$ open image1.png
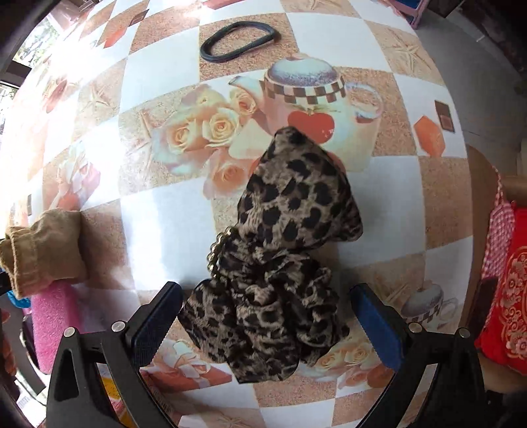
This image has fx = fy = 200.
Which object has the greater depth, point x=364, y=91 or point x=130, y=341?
point x=364, y=91
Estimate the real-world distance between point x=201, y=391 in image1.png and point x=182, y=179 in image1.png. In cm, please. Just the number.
18.6
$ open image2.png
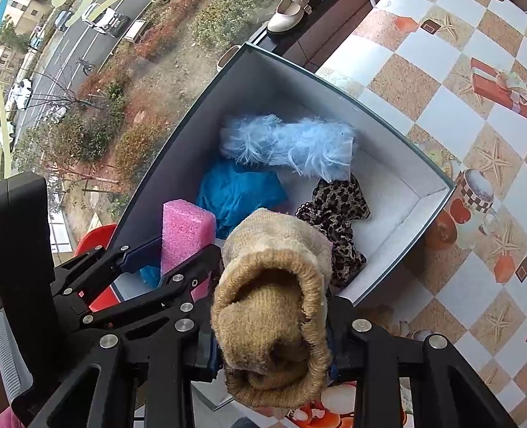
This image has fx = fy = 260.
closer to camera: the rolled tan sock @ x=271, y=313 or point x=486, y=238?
rolled tan sock @ x=271, y=313
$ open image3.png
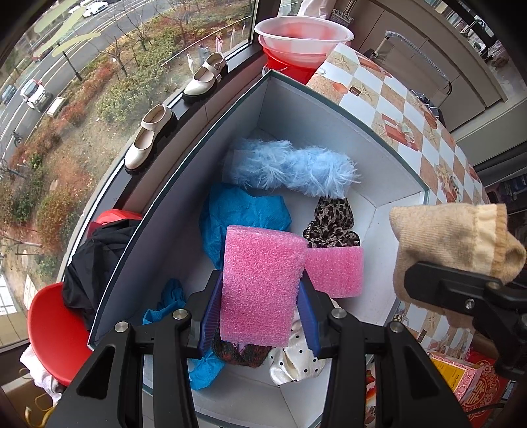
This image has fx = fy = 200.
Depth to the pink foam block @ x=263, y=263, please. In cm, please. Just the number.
10.4
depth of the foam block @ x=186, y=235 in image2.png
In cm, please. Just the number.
18.0
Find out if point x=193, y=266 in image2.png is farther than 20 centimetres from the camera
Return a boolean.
false
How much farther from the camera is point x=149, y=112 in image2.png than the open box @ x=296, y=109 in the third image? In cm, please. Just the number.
165.4
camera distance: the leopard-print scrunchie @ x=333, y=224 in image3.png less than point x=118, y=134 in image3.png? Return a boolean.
true
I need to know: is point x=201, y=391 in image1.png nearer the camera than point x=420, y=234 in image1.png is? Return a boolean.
false
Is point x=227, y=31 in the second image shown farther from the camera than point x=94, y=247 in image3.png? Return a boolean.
true
